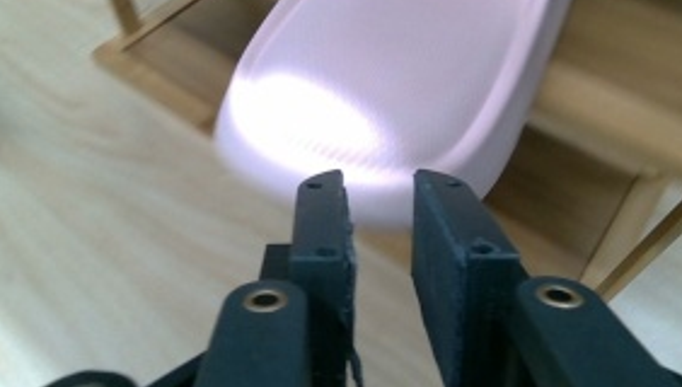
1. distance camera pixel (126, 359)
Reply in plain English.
Pixel (126, 359) has a depth from the camera of 33.2 cm.
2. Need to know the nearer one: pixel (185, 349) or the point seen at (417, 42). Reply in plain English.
For pixel (185, 349) versus the point seen at (417, 42), closer to the camera is the point seen at (417, 42).
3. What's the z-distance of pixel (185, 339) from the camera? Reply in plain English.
The distance between the camera and pixel (185, 339) comes out to 33.8 cm.
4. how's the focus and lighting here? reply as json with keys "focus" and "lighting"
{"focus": "soft and a bit blurry", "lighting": "bright, with a washed-out glare spot on the pale surface"}
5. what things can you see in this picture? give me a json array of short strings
["dark gripper jaws", "pale pinkish smooth seat-like object", "wooden furniture", "light wood-look floor"]
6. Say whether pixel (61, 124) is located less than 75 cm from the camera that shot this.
Yes
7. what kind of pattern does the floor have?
light wood grain
